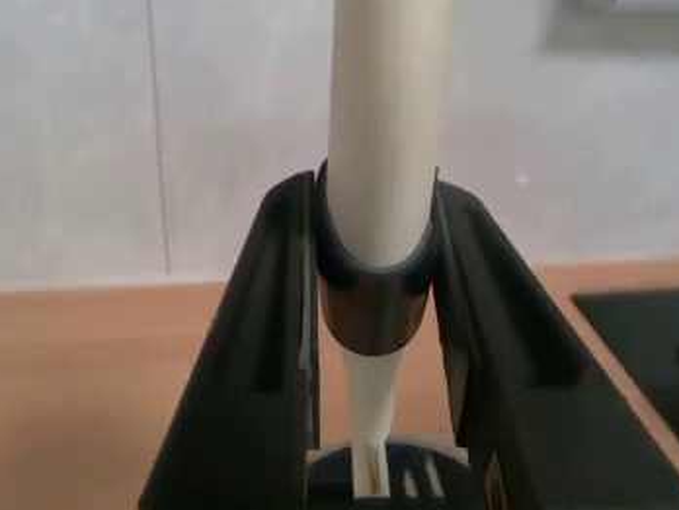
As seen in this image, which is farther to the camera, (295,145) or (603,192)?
(603,192)

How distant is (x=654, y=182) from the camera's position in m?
0.86

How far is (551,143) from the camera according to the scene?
0.79 metres

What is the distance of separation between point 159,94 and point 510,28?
388mm

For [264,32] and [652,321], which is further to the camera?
[652,321]

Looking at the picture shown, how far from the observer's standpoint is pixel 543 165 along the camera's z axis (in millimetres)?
807

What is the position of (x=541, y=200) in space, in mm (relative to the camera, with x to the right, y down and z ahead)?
(267, -73, 844)

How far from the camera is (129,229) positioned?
755 millimetres

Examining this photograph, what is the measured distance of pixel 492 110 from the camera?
74.1cm

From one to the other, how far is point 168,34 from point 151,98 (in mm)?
74

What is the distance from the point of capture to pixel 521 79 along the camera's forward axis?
28.46 inches

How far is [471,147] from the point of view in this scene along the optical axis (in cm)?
76.9

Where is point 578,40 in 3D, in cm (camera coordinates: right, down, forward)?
(26.9, -24.3, 70.5)

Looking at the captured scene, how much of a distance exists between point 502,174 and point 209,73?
387mm

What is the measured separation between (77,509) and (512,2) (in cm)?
63.8

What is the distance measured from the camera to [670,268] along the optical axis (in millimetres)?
932

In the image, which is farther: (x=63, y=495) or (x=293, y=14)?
(x=293, y=14)

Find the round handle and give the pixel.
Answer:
(385, 85)
